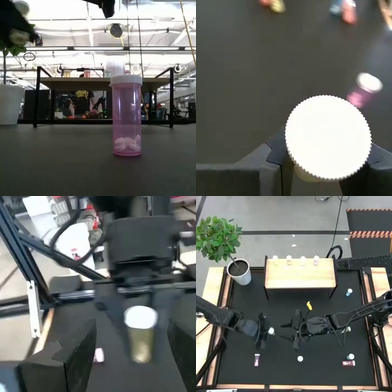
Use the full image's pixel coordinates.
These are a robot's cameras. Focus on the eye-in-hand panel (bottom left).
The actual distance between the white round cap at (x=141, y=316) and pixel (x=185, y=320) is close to 0.275 m.
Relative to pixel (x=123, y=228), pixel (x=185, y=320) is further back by 0.250 m.
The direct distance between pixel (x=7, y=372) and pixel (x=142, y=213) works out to 0.202 m.
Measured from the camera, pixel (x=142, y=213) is 0.193 m away.
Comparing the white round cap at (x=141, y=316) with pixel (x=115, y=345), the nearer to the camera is the white round cap at (x=141, y=316).
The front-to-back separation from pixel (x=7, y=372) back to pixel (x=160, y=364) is 0.288 m.
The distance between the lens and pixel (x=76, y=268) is 0.476 m.
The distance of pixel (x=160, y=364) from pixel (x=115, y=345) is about 0.103 m.
